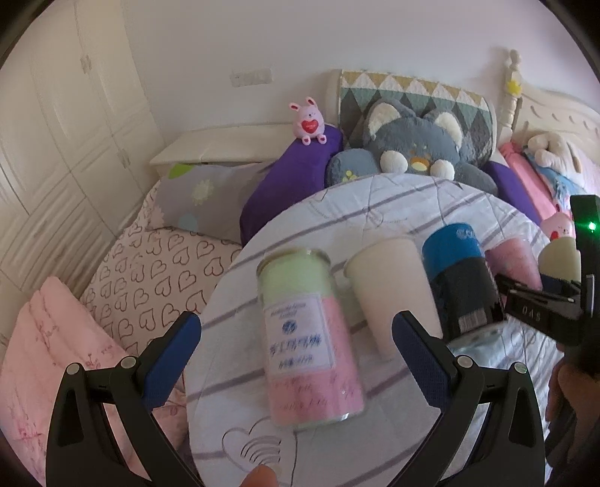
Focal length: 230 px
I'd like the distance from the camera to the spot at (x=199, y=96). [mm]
The spot at (x=199, y=96) sits about 1117 millimeters away.

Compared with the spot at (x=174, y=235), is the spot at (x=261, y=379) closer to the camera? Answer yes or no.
yes

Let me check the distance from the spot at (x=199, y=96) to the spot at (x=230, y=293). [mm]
I get 1417 millimeters.

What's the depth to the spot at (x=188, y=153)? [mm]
Around 1102 millimeters.

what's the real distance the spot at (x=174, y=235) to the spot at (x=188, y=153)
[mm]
It comes to 501 millimeters.

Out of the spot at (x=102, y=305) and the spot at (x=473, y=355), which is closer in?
The spot at (x=473, y=355) sits closer.

